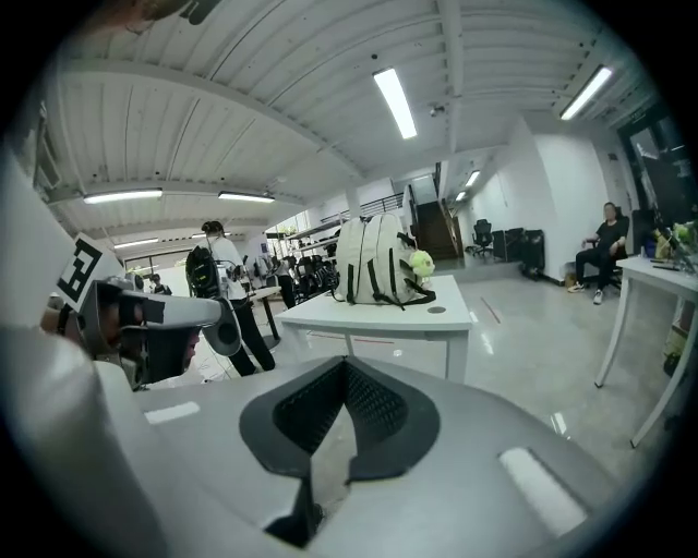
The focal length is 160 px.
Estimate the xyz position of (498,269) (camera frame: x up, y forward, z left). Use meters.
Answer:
(0.143, 2.784, -3.271)

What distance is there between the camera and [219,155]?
171.8 cm

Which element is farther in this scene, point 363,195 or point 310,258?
point 363,195

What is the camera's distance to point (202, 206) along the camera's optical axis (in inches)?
110.69

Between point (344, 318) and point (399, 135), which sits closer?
point (344, 318)

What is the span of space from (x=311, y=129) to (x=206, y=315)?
2759mm

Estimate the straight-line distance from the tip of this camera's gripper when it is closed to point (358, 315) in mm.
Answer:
484

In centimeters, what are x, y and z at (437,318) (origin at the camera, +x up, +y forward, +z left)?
(-11.8, 41.3, -25.2)

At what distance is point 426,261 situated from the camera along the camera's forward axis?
1.837 feet

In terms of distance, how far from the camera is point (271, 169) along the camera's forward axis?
8.440ft

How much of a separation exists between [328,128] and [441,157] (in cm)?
237.5

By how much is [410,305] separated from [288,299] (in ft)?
9.462

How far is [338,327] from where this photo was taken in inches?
22.60

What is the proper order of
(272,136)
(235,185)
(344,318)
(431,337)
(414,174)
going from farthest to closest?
(414,174) > (235,185) > (272,136) > (344,318) > (431,337)

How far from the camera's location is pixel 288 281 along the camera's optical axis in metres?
3.034

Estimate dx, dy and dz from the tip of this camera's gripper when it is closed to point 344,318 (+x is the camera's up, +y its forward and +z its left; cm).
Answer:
(-9.9, 46.9, 0.3)

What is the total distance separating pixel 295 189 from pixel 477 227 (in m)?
4.791

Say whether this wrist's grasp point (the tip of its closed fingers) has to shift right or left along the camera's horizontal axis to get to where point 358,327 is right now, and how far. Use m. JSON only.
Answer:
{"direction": "right", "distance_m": 0.044}

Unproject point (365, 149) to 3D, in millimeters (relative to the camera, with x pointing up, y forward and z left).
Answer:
(2391, 2639, -361)

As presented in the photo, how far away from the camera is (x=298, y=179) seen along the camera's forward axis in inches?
125.87

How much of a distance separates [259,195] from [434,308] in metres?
3.436

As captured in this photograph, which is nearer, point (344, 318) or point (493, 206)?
point (344, 318)

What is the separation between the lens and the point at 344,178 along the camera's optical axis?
11.751 ft

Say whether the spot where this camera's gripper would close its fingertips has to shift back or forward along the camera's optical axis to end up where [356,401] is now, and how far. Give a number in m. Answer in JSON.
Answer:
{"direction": "back", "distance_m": 0.019}

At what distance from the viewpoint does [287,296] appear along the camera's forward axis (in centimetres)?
305.9

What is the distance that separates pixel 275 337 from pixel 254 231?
4.047m

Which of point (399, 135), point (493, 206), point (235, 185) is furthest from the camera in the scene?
point (493, 206)
